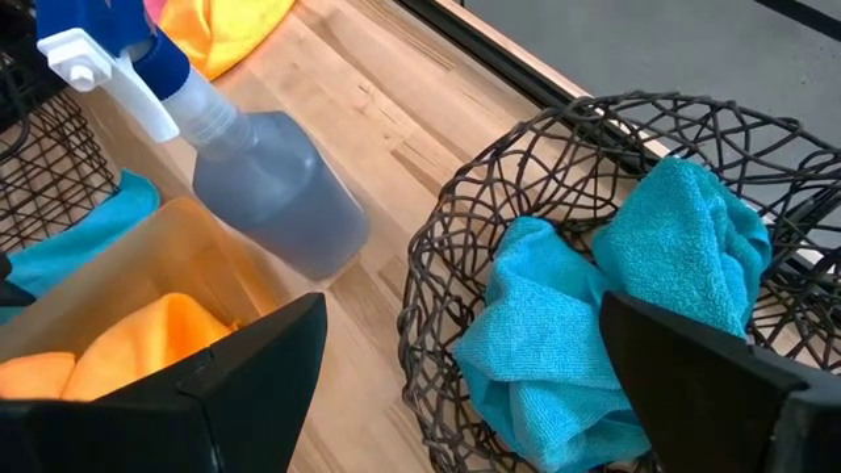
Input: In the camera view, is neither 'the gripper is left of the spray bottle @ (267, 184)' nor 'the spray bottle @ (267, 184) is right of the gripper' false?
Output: no
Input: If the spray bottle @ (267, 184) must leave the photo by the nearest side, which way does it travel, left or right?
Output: left
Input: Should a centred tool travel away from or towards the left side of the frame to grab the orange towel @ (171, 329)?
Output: towards
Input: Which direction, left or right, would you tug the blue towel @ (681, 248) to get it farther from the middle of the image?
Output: right
